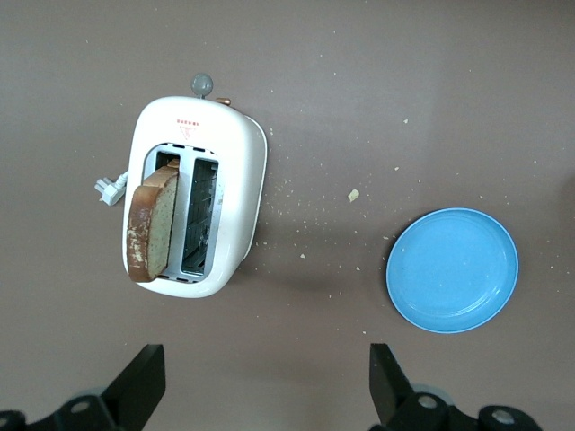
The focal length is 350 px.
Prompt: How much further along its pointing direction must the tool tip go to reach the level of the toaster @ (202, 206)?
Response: Estimated 10.5 inches.

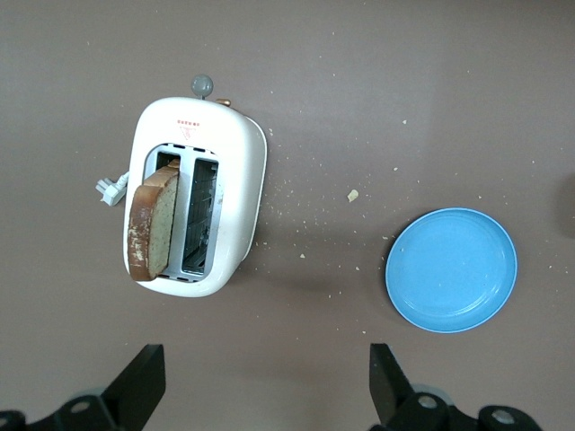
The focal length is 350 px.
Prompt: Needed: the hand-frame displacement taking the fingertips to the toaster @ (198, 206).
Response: 4.1 inches left, 2.1 inches up and 10.7 inches forward, relative to the hand.

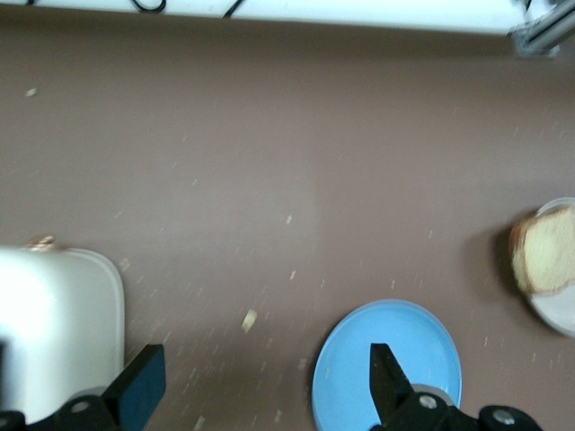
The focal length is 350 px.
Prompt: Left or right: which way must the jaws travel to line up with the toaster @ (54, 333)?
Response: The toaster @ (54, 333)? left.

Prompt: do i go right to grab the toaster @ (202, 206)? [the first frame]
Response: no

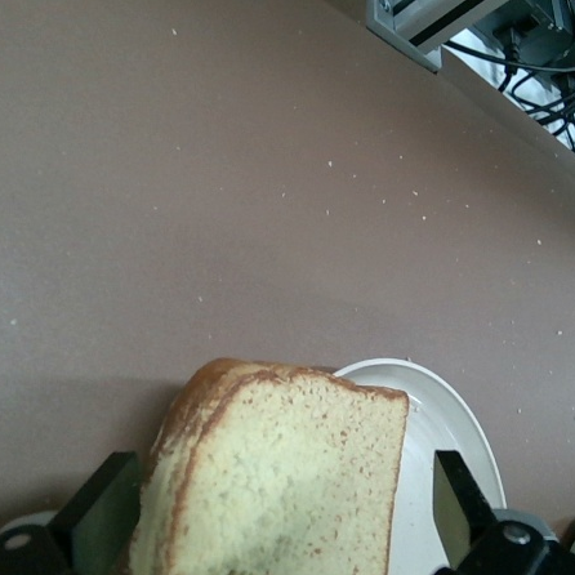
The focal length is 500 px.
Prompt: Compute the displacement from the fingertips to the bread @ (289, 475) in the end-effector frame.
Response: Shift 0.0 inches right, 0.4 inches down and 0.3 inches forward.

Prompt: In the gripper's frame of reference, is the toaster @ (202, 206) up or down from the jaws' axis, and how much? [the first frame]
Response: A correction of 2.1 inches up.

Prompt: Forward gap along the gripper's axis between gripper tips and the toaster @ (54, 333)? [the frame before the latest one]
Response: 2.6 inches along the approach axis.

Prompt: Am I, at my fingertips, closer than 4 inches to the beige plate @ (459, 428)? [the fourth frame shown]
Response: no

